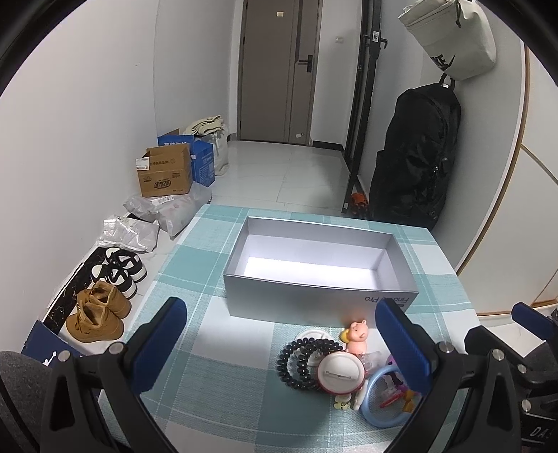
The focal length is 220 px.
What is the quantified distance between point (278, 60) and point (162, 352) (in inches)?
102.70

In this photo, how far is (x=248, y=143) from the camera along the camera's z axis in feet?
7.831

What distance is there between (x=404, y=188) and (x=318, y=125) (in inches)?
81.80

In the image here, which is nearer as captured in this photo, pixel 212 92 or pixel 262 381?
pixel 262 381

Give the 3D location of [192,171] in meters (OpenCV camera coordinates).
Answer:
(-0.513, -0.331, 1.214)

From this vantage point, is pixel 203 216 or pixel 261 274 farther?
pixel 203 216

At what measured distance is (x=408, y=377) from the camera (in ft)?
0.197

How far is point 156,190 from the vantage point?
99.1 cm

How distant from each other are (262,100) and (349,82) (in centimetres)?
98.5

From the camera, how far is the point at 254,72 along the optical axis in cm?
200.8

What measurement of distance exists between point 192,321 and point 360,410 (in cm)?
18.6

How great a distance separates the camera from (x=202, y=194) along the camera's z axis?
3.763ft

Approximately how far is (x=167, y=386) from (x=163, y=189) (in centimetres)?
104.3

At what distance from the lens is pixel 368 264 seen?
276mm

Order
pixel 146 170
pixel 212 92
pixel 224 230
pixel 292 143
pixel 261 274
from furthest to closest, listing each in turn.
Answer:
pixel 292 143 > pixel 212 92 > pixel 146 170 > pixel 224 230 > pixel 261 274

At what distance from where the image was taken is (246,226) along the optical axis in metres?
0.256

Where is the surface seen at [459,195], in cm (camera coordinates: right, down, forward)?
(45.7, -8.8, 42.0)

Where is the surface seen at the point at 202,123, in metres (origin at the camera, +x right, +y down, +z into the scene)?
(-0.498, -0.685, 1.284)

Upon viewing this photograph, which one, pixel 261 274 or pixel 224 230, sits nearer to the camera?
pixel 261 274

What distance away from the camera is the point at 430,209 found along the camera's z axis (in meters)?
0.462

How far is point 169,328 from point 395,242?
0.245 m

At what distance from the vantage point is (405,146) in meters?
0.464

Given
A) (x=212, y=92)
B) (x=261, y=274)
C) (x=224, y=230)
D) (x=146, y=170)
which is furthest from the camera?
(x=212, y=92)
